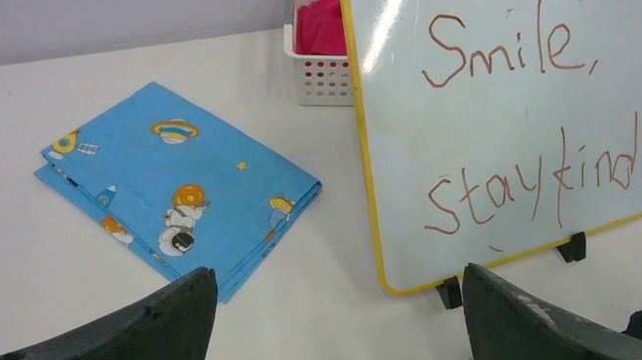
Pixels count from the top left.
the blue astronaut-print cloth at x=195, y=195 side-to-side offset from the gripper axis (centimetres): left by 16.0
the whiteboard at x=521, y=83 horizontal side vs hand: right
remaining fingertip advance to the whiteboard (centimetres): 23.7
jaw tips to the blue astronaut-print cloth forward along the tool axis (centimetres): 24.0
